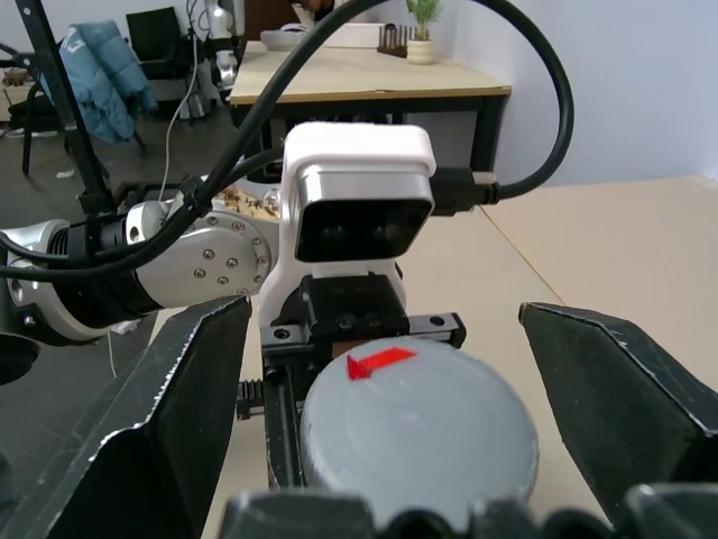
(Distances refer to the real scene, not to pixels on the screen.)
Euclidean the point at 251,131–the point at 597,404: 122 millimetres
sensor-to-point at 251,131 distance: 144 millimetres
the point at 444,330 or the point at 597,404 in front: the point at 597,404
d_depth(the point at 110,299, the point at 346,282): 72 millimetres
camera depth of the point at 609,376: 73 millimetres
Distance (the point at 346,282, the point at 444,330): 42 millimetres
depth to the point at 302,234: 148 millimetres
